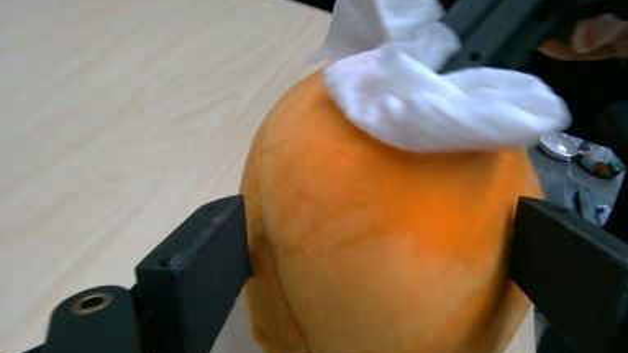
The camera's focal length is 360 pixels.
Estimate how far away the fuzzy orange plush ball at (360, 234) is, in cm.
9.2
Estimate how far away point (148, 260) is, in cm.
6.3
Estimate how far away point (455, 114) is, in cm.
8.5
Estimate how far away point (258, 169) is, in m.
0.09
